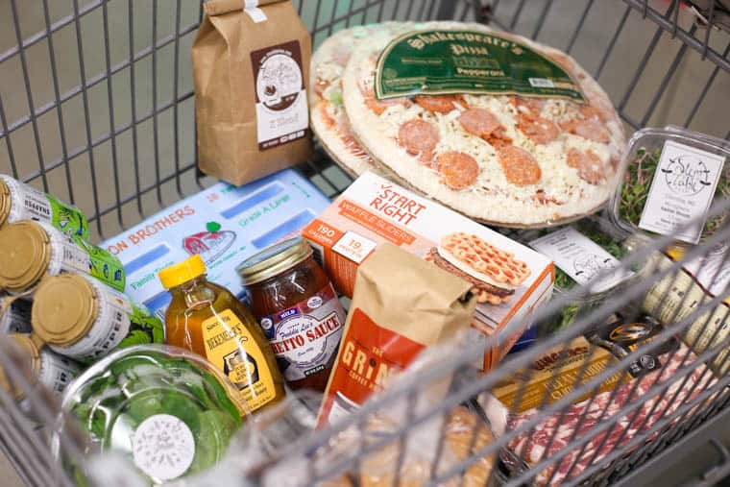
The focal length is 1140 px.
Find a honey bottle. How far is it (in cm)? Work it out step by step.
Position in the image: (221, 333)
Edge pixels: (167, 268), (275, 401)
Size in pixels = √((275 − 167)² + (401 − 268)²) = 171 px
Real size ≈ 14.2 cm
Distance from the camera = focal length × real size / size in pixels = 1140 × 14.2 / 171 = 94.7 cm
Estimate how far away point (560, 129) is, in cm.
117.7
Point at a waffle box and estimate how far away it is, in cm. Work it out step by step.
Position in the image: (435, 244)
Edge pixels: (328, 207), (547, 300)
Size in pixels = √((547 − 328)² + (300 − 207)²) = 238 px
Real size ≈ 20.6 cm
Distance from the camera = focal length × real size / size in pixels = 1140 × 20.6 / 238 = 98.7 cm
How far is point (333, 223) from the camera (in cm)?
101.0
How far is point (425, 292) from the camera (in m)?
0.83
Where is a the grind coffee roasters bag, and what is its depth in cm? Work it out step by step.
Position in the image: (393, 324)
Edge pixels: (318, 422), (437, 268)
Size in pixels = √((437 − 318)² + (422 − 268)²) = 195 px
Real size ≈ 14.4 cm
Distance from the camera = focal length × real size / size in pixels = 1140 × 14.4 / 195 = 84.2 cm
